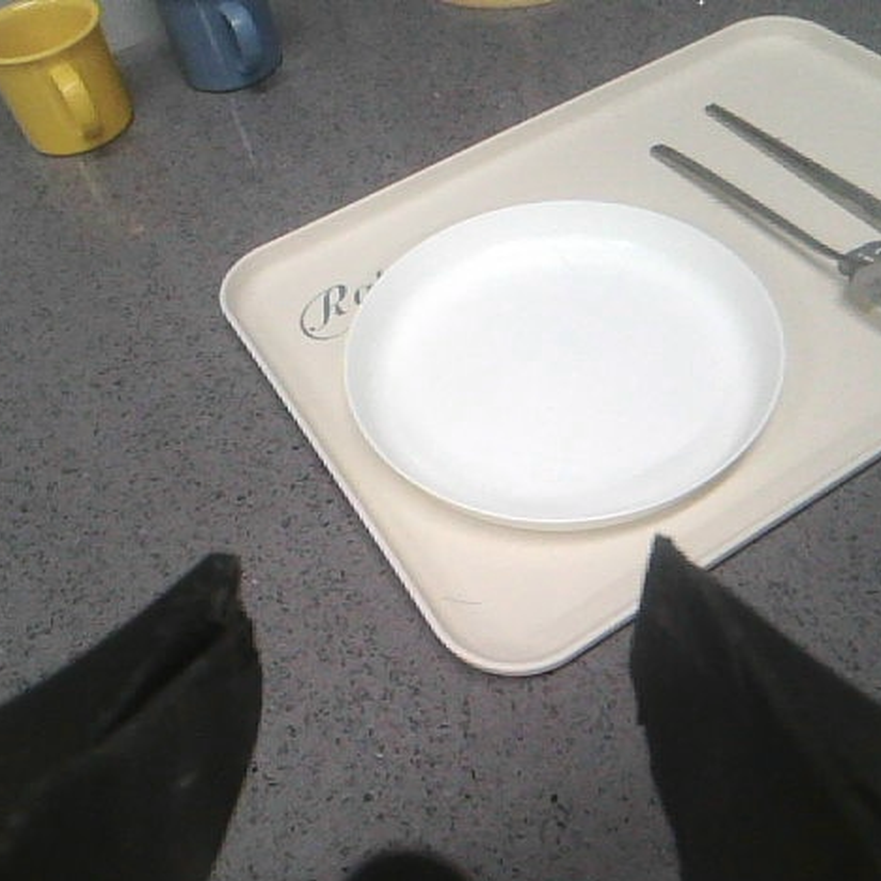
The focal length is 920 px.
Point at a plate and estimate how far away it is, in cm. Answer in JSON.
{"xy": [561, 366], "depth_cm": 40.5}
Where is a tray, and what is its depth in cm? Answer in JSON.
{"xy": [512, 597], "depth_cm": 33.9}
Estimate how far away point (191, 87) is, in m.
0.603
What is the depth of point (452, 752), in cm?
30.7
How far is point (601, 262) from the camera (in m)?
0.442
